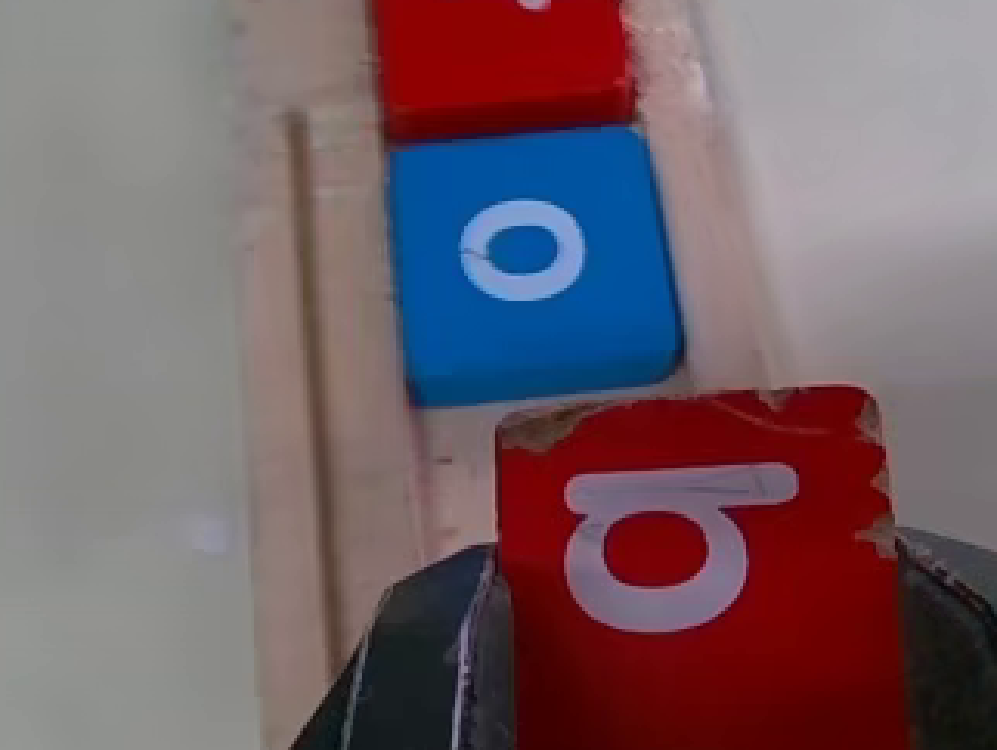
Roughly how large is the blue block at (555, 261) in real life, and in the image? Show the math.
Real size: about 3.2 cm
Edge pixels: (398, 279), (663, 250)
Size in the image = sqrt((663 - 398)^2 + (279 - 250)^2) = 267 px
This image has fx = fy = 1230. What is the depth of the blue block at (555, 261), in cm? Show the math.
Depth = focal length * real size / size in the image = 1230 * 3.2 / 267 = 14.7 cm
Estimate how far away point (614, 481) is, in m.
0.10
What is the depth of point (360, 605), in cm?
13.6
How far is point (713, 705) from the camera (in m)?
0.09
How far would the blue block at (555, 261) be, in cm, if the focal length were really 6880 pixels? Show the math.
Depth = focal length * real size / size in the image = 6880 * 3.2 / 267 = 82.5 cm
